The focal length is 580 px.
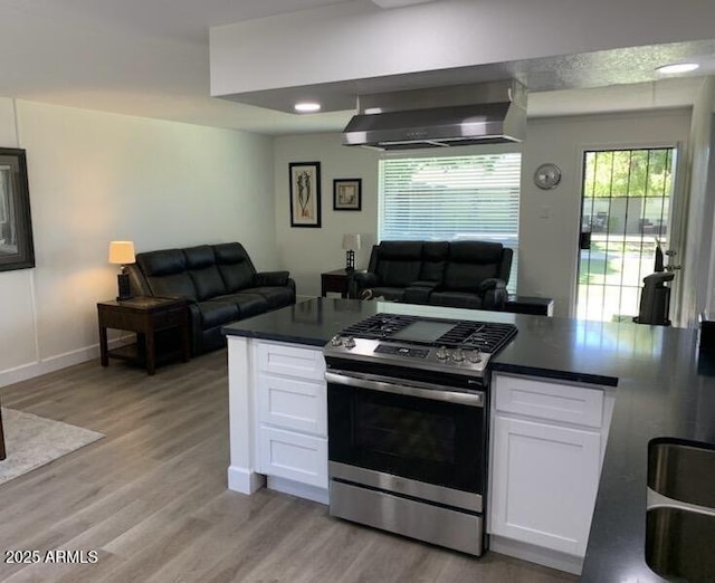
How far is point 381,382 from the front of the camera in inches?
95.0

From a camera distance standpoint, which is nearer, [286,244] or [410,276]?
[410,276]

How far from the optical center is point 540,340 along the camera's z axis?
2.54m

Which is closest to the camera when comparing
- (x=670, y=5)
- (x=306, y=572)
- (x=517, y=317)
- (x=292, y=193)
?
(x=670, y=5)

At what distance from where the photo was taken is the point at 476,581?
2.29 metres

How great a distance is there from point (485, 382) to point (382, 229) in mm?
5277

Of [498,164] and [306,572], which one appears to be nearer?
[306,572]

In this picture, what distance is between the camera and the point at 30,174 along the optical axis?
4.79 metres

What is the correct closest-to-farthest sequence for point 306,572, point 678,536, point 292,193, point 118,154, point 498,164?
point 678,536, point 306,572, point 118,154, point 498,164, point 292,193

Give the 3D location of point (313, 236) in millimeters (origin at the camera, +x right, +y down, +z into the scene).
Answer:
(-600, -752, 7824)

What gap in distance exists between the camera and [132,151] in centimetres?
570

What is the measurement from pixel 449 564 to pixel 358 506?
1.56 feet

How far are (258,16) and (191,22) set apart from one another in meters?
0.32

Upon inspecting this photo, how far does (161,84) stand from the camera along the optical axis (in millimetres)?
4047

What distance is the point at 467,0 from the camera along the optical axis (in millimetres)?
2234

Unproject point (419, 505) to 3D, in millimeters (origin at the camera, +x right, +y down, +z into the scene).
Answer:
(267, 920, 2475)

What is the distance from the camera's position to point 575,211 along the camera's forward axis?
620 centimetres

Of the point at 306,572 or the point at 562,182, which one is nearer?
the point at 306,572

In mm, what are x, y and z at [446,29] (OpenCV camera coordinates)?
(355, -1046, 2297)

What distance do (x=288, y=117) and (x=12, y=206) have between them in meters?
2.63

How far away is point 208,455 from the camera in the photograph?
135 inches

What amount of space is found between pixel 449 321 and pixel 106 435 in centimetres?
239

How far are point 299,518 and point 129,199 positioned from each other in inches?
161
